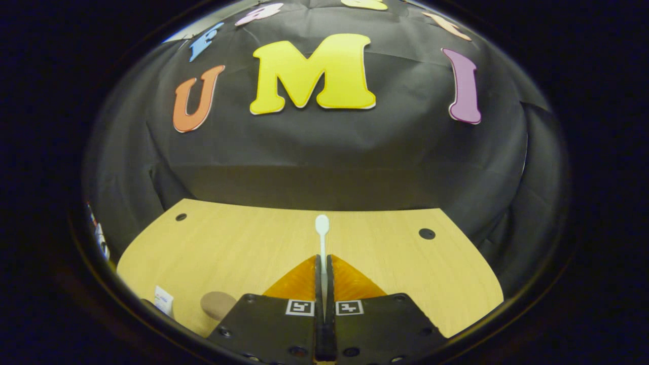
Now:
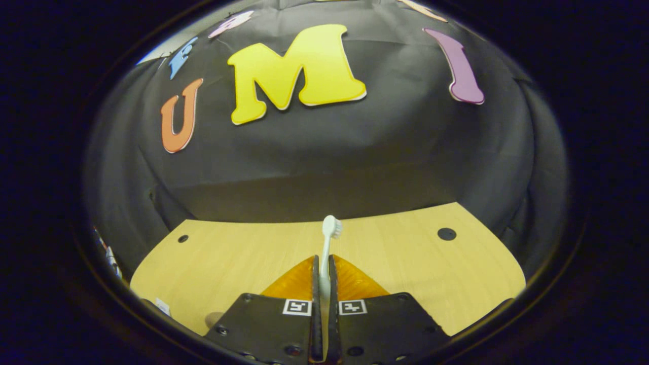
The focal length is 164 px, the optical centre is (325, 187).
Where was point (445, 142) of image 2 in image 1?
[436, 154]
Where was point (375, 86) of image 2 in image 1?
[385, 99]
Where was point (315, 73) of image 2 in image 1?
[335, 79]
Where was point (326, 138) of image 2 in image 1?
[334, 138]
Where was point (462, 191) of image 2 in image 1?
[446, 199]
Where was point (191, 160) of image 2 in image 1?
[201, 142]
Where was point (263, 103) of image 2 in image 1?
[283, 99]
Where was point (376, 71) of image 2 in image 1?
[388, 84]
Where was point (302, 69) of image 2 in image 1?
[323, 73]
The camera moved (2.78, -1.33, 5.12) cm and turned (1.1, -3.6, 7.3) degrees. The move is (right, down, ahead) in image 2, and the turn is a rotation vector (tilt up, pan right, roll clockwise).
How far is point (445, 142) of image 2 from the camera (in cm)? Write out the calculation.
In image 1: (436, 154)
Lens distortion: too large to triangulate
Depth by eye ≈ 31.0 cm
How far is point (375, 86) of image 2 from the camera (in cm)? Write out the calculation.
In image 1: (385, 99)
Lens distortion: too large to triangulate
Depth by eye ≈ 27.8 cm
